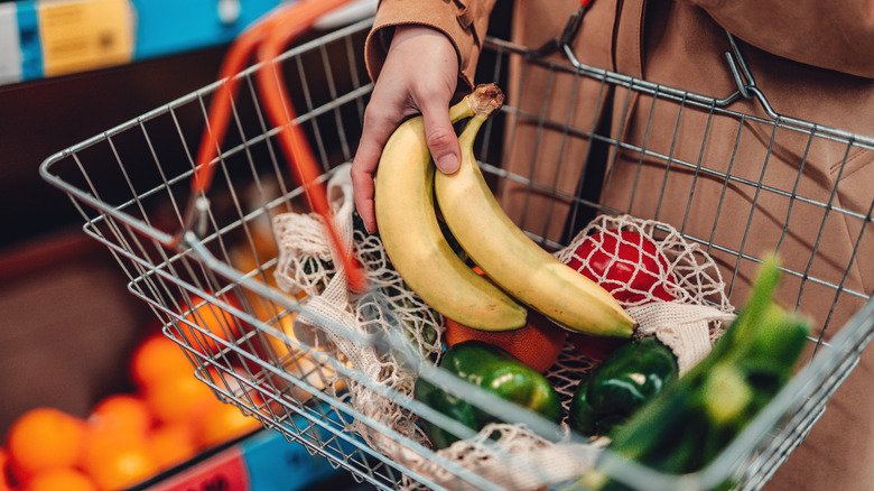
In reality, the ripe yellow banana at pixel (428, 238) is 4.2 centimetres wide.
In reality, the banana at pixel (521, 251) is 4.1 centimetres wide.
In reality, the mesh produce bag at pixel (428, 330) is 31.3 centimetres wide.
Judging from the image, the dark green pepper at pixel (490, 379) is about 8.9 centimetres long.
